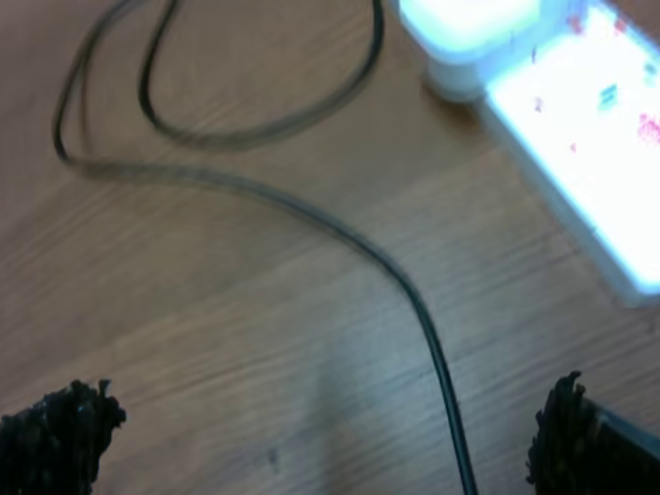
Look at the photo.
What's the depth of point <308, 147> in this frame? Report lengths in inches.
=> About 9.2 inches.
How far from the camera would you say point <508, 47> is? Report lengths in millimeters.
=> About 175 millimeters.
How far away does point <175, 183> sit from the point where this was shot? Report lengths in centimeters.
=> About 25.4 centimeters.
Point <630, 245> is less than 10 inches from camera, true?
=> Yes.
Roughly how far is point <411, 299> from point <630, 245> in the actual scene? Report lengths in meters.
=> About 0.082 meters.
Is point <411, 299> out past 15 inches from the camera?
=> No.
